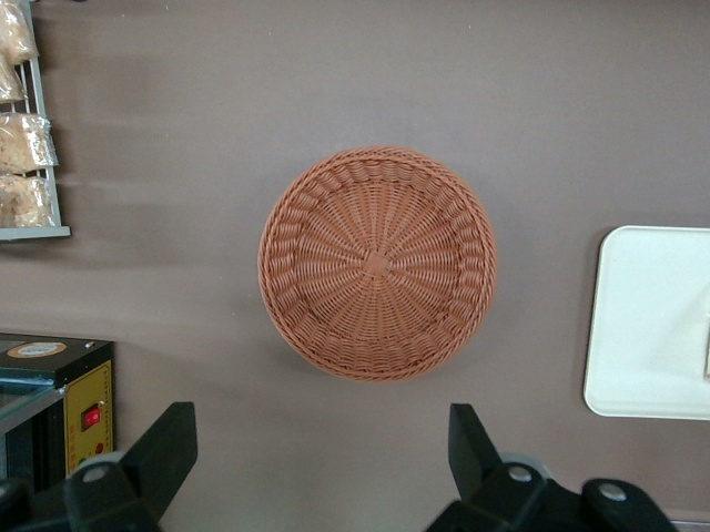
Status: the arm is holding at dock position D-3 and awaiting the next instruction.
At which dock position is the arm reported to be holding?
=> Dock position D-3.
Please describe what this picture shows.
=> The picture shows a round woven basket on a plain grey-brown surface, with a white tray to the right, clear bags in a pale grey slotted holder at the upper left, a black and yellow device at the lower left, and black gripper fingers along the bottom edge.
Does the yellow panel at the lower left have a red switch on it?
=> Yes, there is a red switch on the yellow panel.
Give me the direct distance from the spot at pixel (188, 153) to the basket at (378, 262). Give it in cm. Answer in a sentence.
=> It's about 29.2 cm.
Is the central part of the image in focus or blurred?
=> The central part of the image is in focus.
